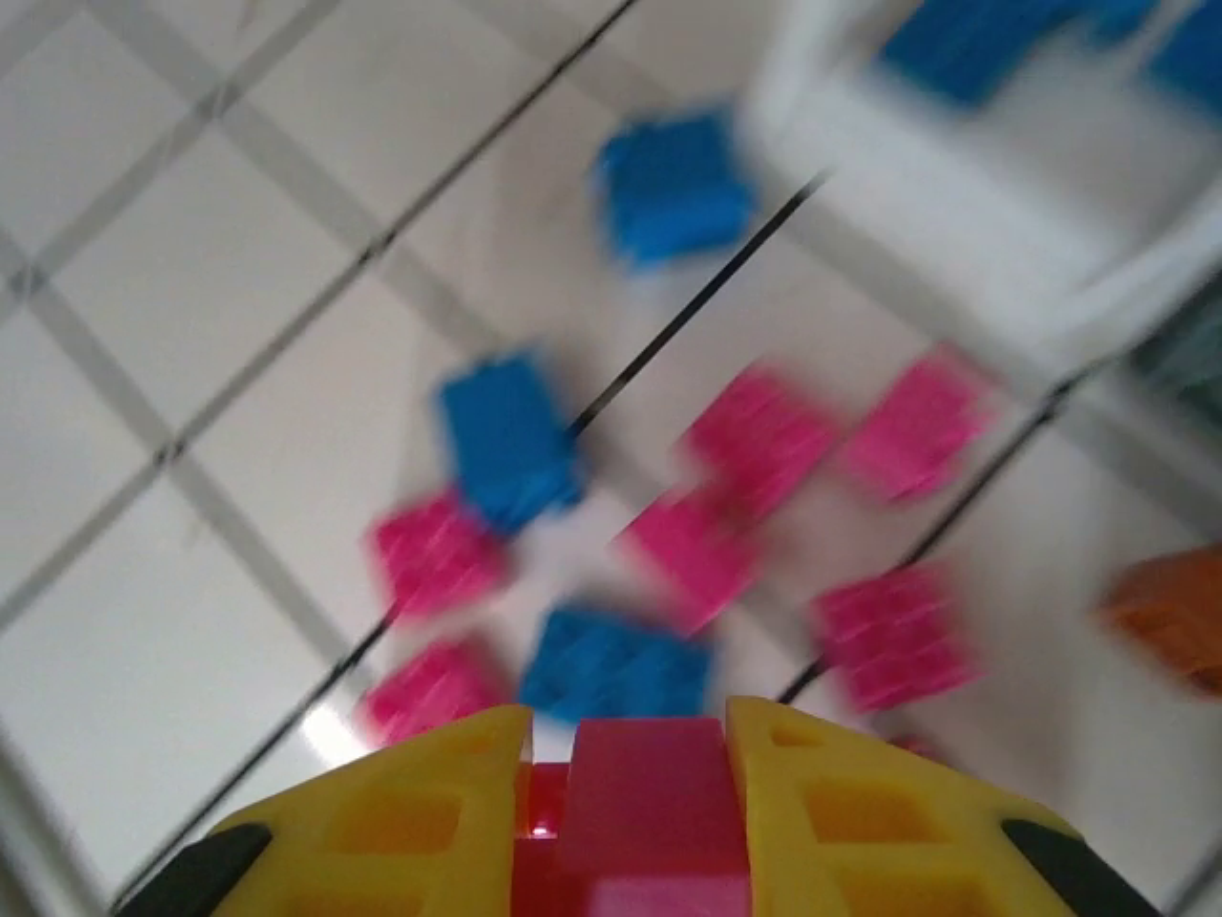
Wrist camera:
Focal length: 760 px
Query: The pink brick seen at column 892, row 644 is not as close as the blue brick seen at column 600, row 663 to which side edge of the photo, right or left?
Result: left
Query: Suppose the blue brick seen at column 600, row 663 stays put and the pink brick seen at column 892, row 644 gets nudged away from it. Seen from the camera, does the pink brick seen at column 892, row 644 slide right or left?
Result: right
